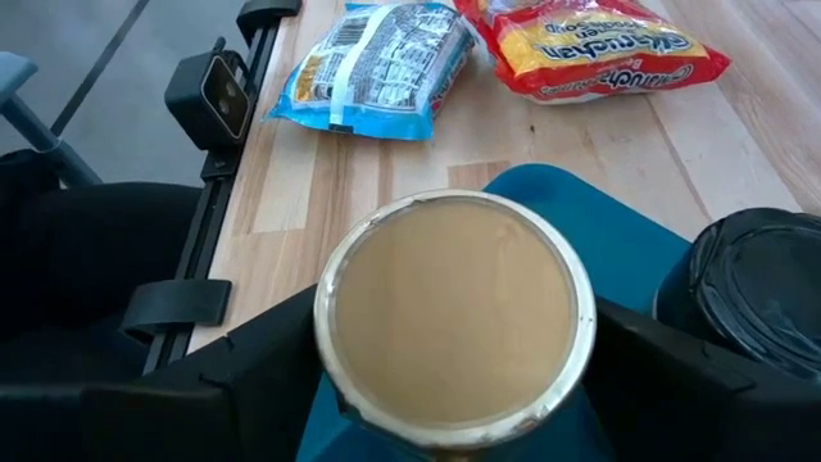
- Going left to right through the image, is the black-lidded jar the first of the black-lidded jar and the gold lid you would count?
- no
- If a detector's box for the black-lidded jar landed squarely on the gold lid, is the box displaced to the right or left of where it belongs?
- left
